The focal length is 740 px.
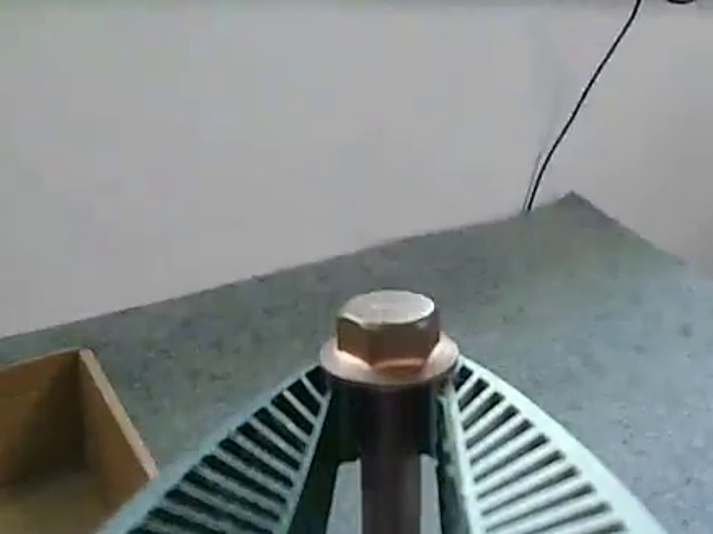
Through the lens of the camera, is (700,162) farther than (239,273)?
Yes

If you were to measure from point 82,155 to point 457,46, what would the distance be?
28.9cm

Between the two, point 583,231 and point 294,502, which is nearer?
point 294,502

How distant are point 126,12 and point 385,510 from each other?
35.5cm

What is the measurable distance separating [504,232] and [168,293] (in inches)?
12.85

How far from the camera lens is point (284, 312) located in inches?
20.11

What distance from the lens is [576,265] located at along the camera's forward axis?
2.140ft

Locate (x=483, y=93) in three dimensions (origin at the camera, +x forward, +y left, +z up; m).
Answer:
(0.603, -0.105, 0.143)

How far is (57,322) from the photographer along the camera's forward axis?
0.464 meters

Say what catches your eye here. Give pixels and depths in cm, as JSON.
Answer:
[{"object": "upright bolt", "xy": [387, 355], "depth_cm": 11.2}]

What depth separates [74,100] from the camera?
40.5cm

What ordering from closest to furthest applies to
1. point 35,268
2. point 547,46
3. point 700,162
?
point 35,268 < point 547,46 < point 700,162

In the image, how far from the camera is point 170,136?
0.451 metres

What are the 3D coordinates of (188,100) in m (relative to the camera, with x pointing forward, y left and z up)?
(0.446, 0.100, 0.100)

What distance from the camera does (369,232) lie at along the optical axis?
598 millimetres

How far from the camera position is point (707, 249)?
3.333 ft

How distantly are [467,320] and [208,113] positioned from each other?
236mm

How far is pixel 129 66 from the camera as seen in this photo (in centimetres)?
41.5
